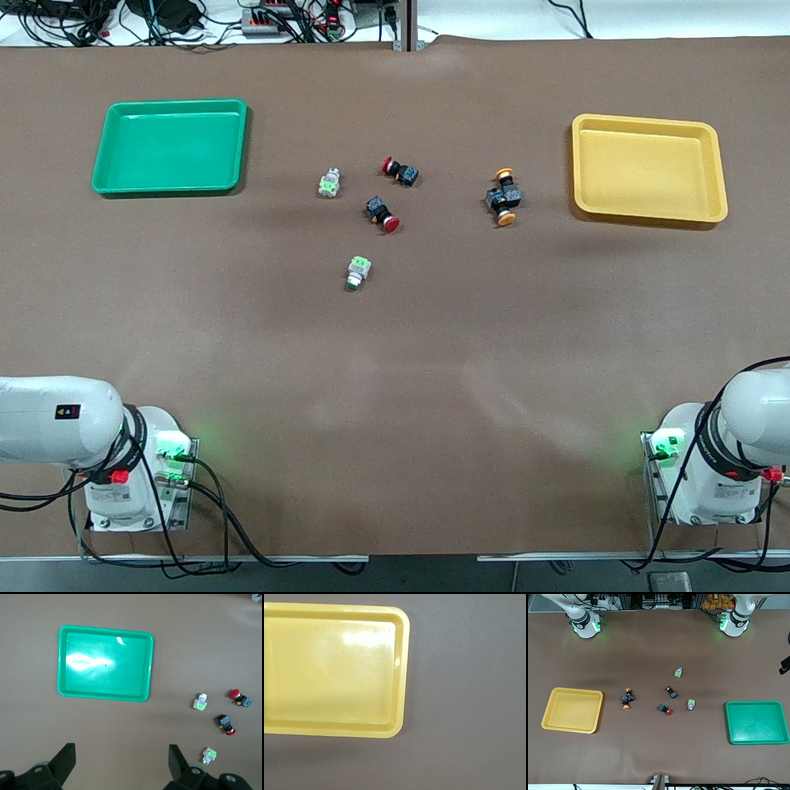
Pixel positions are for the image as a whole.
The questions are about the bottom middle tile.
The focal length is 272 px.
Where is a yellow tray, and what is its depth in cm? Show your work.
Pixel: (323, 607)
Opposite edges: (321, 736), (326, 604)
Apparent span = √((326 - 321)² + (736 - 604)²) = 132 px
Real span ≈ 26.4 cm
Distance = focal length × real span / apparent span = 272 × 26.4 / 132 = 54.4 cm
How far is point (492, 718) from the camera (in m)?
0.587
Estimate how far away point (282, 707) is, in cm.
59.4
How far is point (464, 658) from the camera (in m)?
0.561
